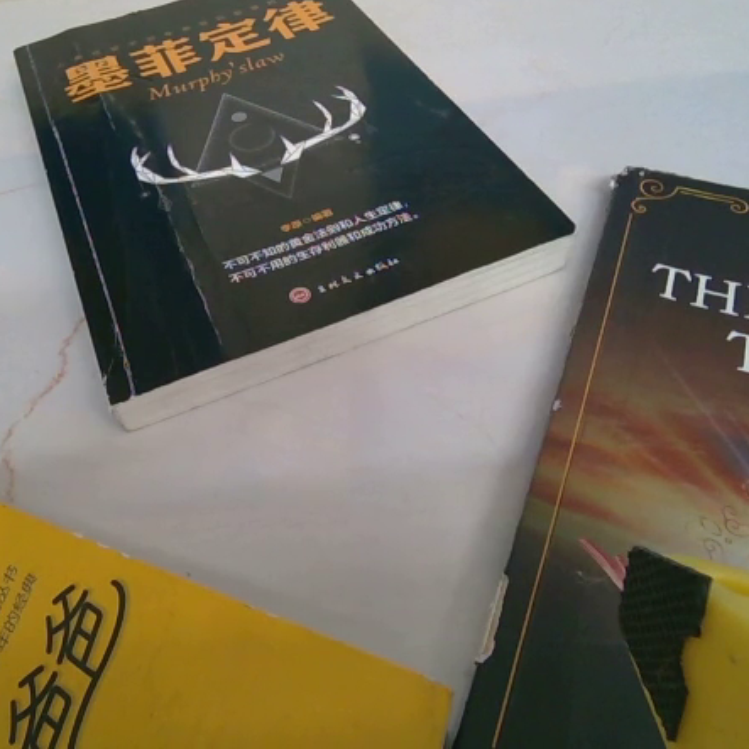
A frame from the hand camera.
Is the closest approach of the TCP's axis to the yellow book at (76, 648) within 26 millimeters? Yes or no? No.
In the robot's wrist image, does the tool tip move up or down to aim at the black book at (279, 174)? Up.
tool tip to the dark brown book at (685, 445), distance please ~116 millimeters.
